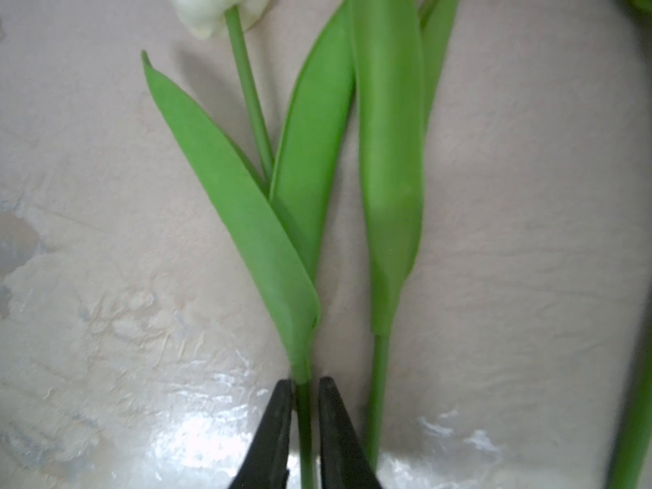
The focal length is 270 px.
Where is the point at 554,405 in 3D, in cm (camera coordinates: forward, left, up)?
(9.7, -7.5, -4.9)

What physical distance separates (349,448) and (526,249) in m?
0.08

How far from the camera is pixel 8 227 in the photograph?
10.3cm

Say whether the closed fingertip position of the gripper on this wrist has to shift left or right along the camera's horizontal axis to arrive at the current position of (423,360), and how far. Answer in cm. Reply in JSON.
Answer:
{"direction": "right", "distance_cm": 4.2}

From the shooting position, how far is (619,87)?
3.78 inches

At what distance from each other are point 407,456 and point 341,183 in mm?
92

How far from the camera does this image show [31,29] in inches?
4.03

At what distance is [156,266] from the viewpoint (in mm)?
101

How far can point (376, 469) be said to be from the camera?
0.10m

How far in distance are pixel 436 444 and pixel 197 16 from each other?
0.16 meters

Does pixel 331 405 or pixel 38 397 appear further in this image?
pixel 38 397

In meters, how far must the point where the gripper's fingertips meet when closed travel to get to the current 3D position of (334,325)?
0.03

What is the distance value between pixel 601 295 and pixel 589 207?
2.7 centimetres

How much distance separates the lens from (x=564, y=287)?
0.318 ft

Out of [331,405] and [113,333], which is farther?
[113,333]

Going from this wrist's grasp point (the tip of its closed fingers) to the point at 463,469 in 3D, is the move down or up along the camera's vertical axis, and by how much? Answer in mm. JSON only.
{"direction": "down", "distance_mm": 22}

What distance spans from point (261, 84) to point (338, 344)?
0.305ft

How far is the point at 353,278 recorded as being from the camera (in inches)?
3.89

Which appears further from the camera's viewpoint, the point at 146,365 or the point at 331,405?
the point at 146,365

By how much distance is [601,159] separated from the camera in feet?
0.32

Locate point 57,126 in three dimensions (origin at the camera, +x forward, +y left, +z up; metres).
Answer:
(0.102, 0.108, 0.044)

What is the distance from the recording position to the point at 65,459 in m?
0.10

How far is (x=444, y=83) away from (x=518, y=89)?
0.078 feet

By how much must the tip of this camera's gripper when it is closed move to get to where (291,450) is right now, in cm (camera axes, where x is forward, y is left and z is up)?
(0.5, 0.4, -2.0)

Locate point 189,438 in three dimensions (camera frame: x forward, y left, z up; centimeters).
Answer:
(10.1, 5.2, -6.9)
